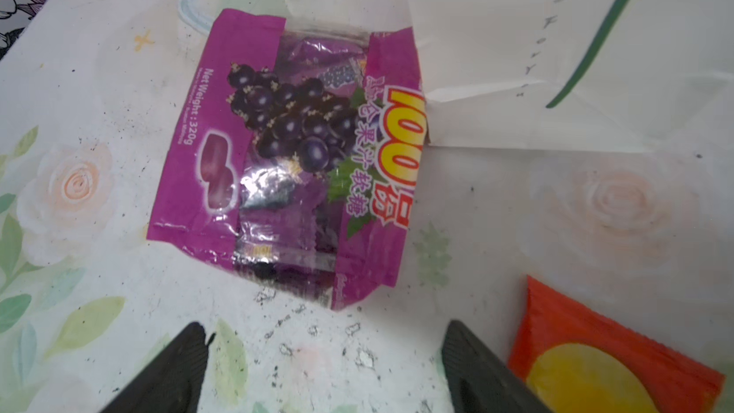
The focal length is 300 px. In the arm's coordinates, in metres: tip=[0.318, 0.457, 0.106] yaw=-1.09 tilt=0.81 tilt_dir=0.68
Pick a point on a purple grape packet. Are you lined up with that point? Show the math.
Purple grape packet: at (289, 145)
Going straight down, the gripper lands at: (350, 309)
Error right in the picture ≈ -0.021 m
Error up in the picture ≈ 0.074 m
Picture right, in the arm's axes = (cos(yaw), sin(yaw)) = (cos(-1.09), sin(-1.09)) = (0.462, -0.887)
Picture up, in the arm's axes = (-sin(yaw), cos(yaw)) = (0.887, 0.462)
Move = error right × picture right + error up × picture up = -0.021 × (0.462, -0.887) + 0.074 × (0.887, 0.462) = (0.056, 0.053) m
Goal = tip + move = (0.318, 0.457) + (0.056, 0.053) = (0.374, 0.510) m
Distance to move = √(0.056² + 0.053²) = 0.077 m
Lined up (within 0.02 m)? 0.077 ≥ 0.02, so no
